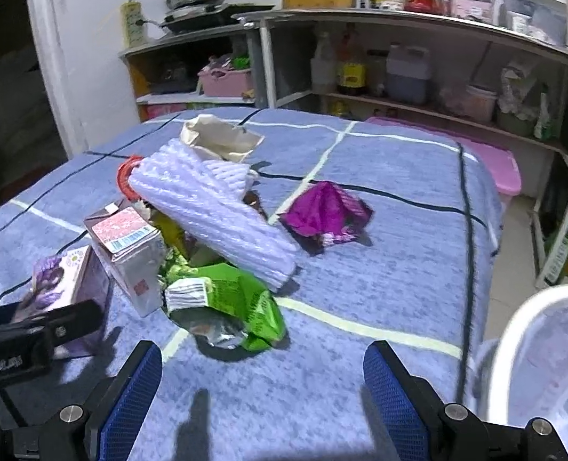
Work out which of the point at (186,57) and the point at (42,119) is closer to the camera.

The point at (186,57)

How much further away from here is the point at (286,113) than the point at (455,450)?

45.8 cm

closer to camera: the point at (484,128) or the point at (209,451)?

The point at (209,451)

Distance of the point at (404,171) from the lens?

33.3 cm

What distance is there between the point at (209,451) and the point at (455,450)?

11.0 cm

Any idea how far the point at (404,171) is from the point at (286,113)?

25.2 cm

